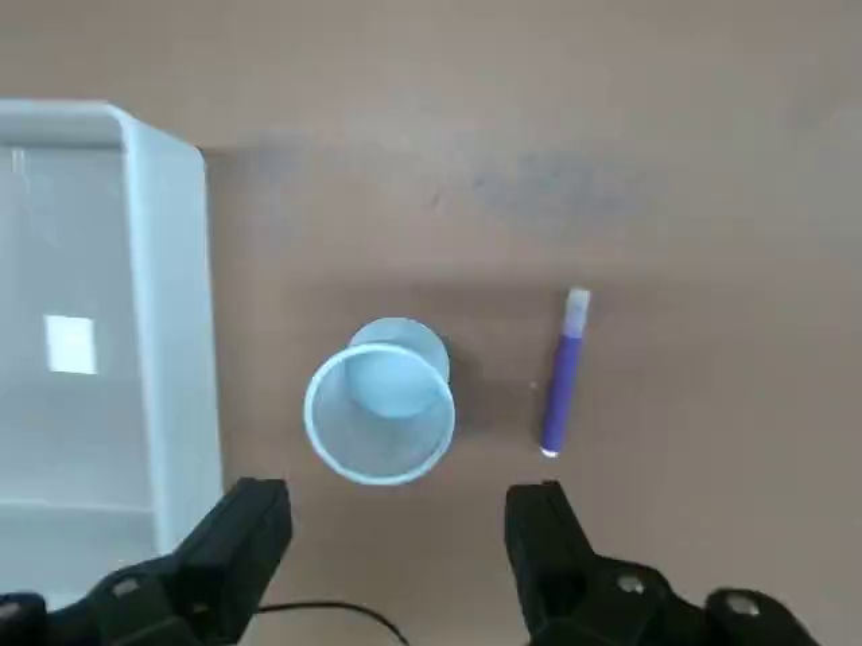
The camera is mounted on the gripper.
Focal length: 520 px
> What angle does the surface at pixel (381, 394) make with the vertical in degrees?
86
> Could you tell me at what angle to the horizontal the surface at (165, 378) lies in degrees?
85
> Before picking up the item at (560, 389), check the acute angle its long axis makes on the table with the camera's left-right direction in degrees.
83
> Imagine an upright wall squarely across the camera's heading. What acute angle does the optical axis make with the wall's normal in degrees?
78
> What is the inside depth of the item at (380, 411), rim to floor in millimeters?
87
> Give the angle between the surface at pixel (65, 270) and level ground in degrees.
1
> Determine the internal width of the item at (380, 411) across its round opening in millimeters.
82
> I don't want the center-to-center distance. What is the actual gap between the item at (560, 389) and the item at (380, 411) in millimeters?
71
